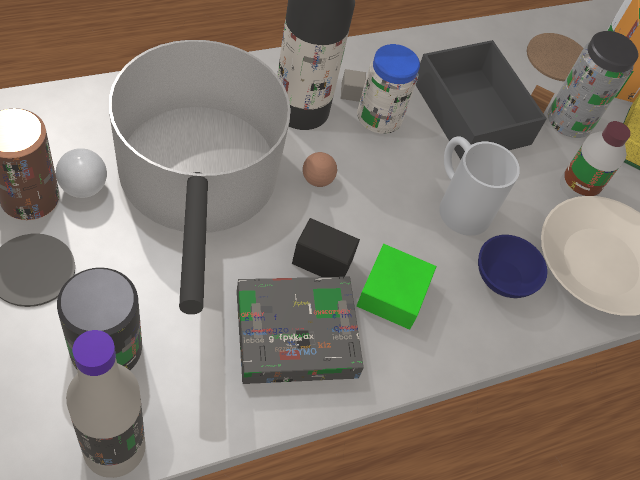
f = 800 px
Input: What is the Euclidean distance between the box @ (396, 286) and the ball @ (81, 173) in mm? No need to be exact. Tell me briefly.
Output: Somewhere around 374mm.
Input: Which would the camera see as farther away: the bottle @ (105, 407) or the ball @ (81, 173)? Tell me briefly.
Output: The ball, it's more distant.
Input: Could you estimate how far the jar @ (592, 83) is from the camera in mm? No need to be exact. Tell me briefly.
Output: Looks like 1015mm.
Input: Guess how far the box @ (396, 286) is from the lens. Answer in mm. No need to be exact. Tell me briefly.
Output: Depth: 890mm.
